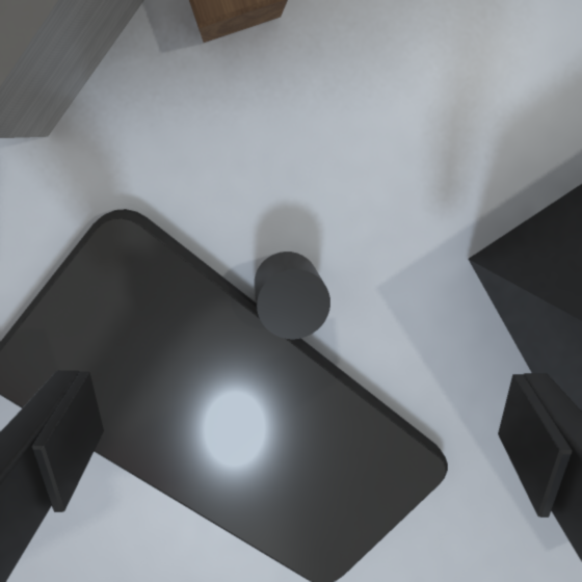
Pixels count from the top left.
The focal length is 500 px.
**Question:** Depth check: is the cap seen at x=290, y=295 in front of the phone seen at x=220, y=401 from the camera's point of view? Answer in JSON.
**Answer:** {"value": true}

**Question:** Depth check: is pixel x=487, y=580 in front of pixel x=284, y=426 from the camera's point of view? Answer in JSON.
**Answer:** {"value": false}

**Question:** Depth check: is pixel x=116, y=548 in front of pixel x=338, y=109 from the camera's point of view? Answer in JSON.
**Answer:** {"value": false}

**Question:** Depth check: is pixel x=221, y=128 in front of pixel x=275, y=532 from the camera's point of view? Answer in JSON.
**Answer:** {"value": true}

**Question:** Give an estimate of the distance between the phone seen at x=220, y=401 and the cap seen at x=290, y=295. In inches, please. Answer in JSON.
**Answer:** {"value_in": 2.0}

